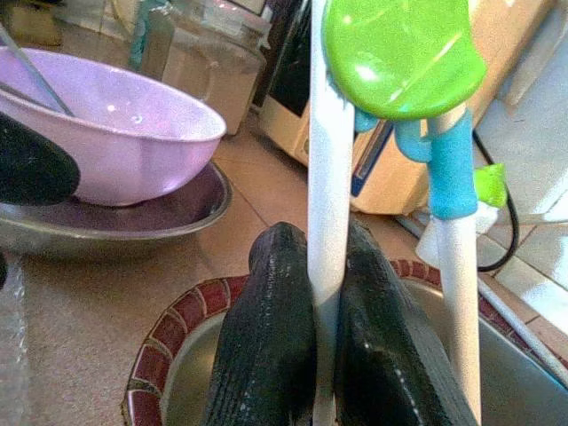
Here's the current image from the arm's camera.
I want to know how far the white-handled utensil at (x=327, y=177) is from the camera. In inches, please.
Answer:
Depth: 2.6 inches.
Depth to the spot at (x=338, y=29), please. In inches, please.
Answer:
I'd estimate 2.5 inches.
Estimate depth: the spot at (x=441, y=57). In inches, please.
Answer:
2.7 inches.
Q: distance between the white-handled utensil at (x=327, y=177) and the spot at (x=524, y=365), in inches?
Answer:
Around 13.3 inches, point to point.
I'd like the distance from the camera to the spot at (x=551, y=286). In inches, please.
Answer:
Around 14.4 inches.
